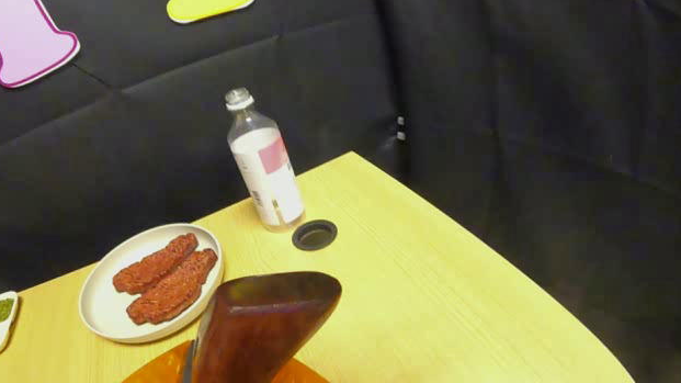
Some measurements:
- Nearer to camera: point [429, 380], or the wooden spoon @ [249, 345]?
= wooden spoon @ [249, 345]
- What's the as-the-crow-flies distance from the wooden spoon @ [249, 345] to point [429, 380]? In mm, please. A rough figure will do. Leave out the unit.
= 235
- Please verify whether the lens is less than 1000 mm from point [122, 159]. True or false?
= True
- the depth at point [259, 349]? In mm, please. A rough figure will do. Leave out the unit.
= 69
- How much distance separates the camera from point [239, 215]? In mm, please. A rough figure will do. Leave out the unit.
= 487
